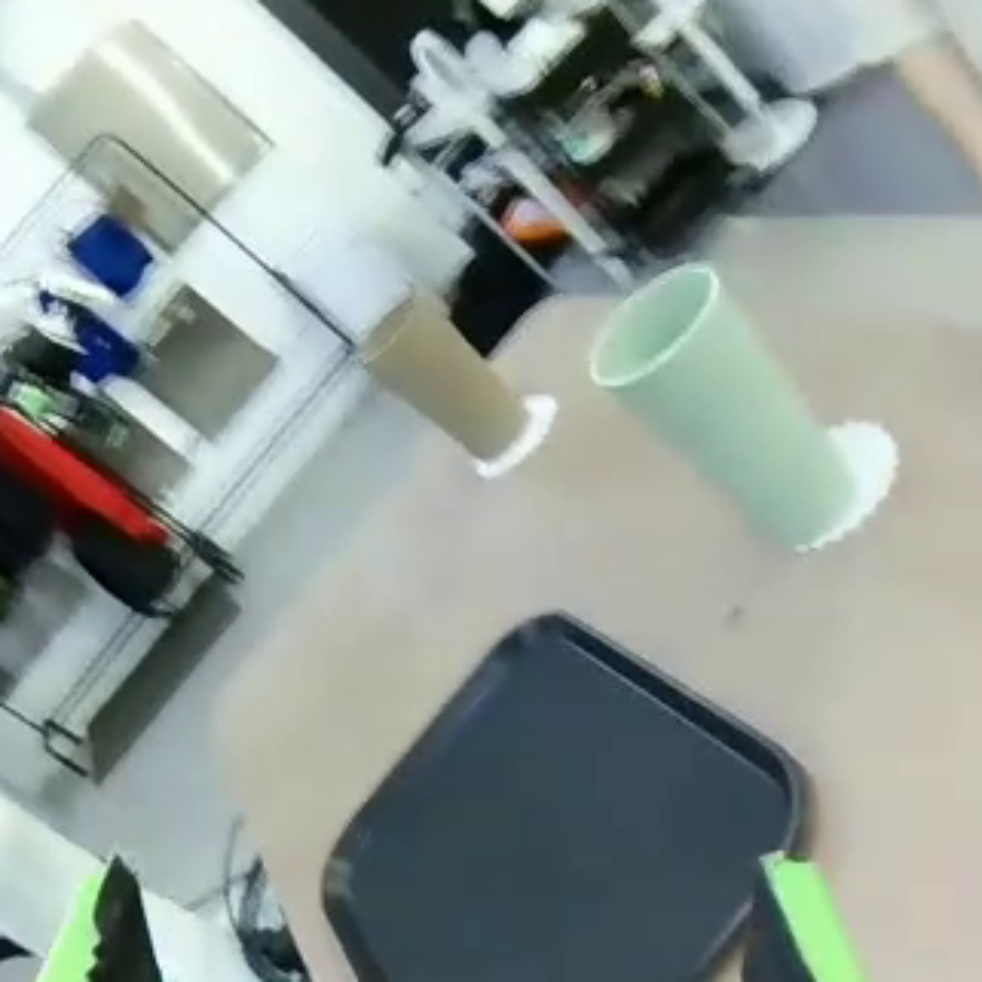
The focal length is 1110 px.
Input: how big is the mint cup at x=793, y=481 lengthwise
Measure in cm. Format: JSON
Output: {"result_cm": 17.6}
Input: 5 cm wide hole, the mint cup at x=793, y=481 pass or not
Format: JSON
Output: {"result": false}
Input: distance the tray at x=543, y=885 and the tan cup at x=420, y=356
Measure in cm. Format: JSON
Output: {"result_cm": 49.2}
